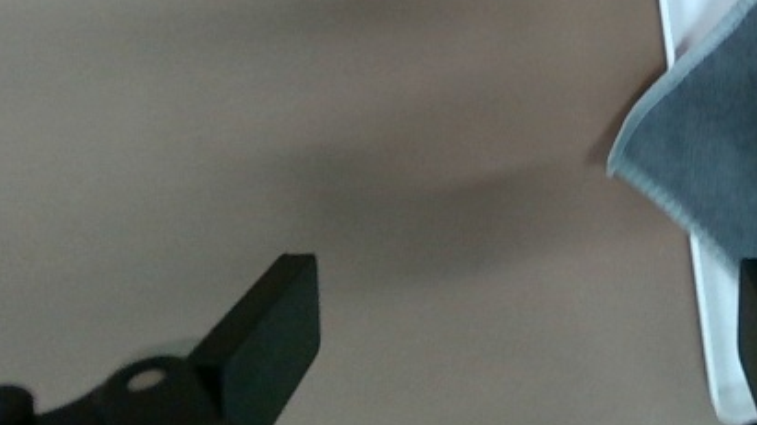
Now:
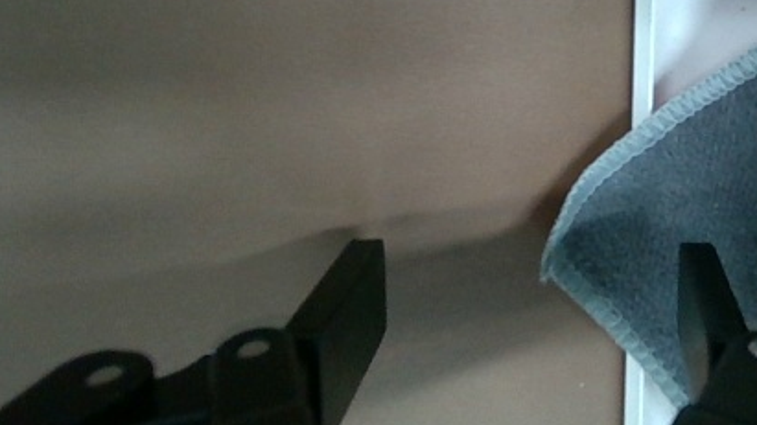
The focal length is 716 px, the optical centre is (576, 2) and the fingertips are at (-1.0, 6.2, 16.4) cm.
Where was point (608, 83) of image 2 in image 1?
[647, 43]
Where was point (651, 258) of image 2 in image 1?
[684, 155]
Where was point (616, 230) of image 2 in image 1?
[659, 138]
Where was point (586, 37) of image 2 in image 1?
[627, 17]
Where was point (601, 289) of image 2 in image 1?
[652, 179]
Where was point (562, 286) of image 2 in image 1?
[623, 176]
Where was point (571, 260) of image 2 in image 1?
[631, 162]
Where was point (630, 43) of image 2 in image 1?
[659, 17]
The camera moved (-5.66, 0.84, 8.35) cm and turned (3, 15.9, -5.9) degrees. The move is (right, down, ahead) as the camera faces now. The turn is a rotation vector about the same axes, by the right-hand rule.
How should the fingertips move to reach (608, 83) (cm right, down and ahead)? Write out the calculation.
In image 1: (647, 43)
Lens distortion: small
With the camera's turn undone = (647, 43) rotated by (-3, -15.9, 5.9) degrees = (440, 78)
Shift in x = 440 - 608 = -168 px
Pixels from centre = 440 - 576 = -136 px
Depth = (focal length * move right - pixels from centre * move ahead) / shift = (716 * (-5.66) - (-136) * 8.35) / (-168) = (-4052.56 - (-1135.6)) / (-168) = -2916.96 / (-168) = 17.4 cm
Right of the camera = (x - centre x) * depth / focal length = (608 - 576) * 17.4 / 716 = 0.8 cm
Down from the camera = (y - centre y) * depth / focal length = (83 - 2) * 17.4 / 716 = 2.0 cm
Offset = (right, down, depth) - fingertips = (0.8, 2.0, 17.4) - (-1.0, 6.2, 16.4) = (1.8, -4.2, 1.0) cm
Would closing now pinch that exact spot? no
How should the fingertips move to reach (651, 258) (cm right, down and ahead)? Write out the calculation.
In image 1: (684, 155)
Lens distortion: small
With the camera's turn undone = (684, 155) rotated by (-3, -15.9, 5.9) degrees = (466, 195)
Shift in x = 466 - 651 = -185 px
Pixels from centre = 466 - 576 = -110 px
Depth = (focal length * move right - pixels from centre * move ahead) / shift = (716 * (-5.66) - (-110) * 8.35) / (-185) = (-4052.56 - (-918.5)) / (-185) = -3134.06 / (-185) = 16.9 cm
Right of the camera = (x - centre x) * depth / focal length = (651 - 576) * 16.9 / 716 = 1.8 cm
Down from the camera = (y - centre y) * depth / focal length = (258 - 2) * 16.9 / 716 = 6.0 cm
Offset = (right, down, depth) - fingertips = (1.8, 6.0, 16.9) - (-1.0, 6.2, 16.4) = (2.8, -0.2, 0.5) cm
Would closing now pinch that exact spot? maybe
